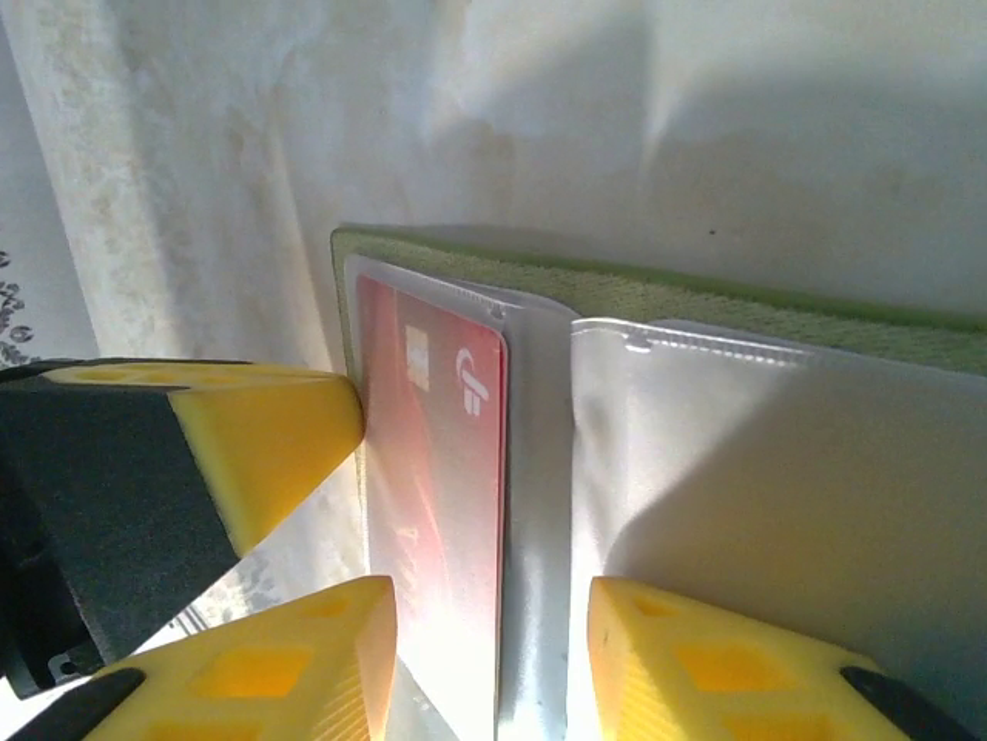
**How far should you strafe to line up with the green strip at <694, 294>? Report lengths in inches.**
right 0.9

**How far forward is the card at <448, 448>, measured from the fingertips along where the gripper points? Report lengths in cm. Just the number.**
2.5

